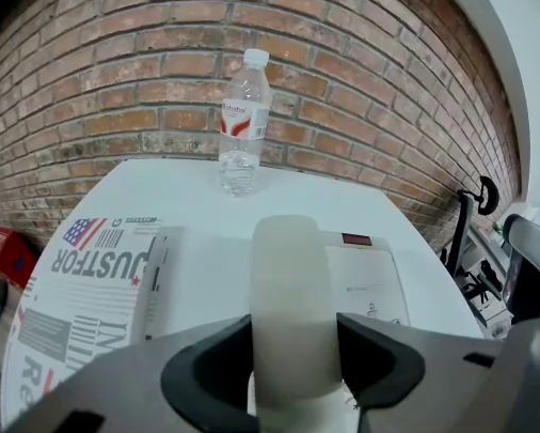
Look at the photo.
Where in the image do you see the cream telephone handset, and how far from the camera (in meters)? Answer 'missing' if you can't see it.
(291, 287), 0.091 m
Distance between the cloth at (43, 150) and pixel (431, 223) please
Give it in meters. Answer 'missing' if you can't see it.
missing
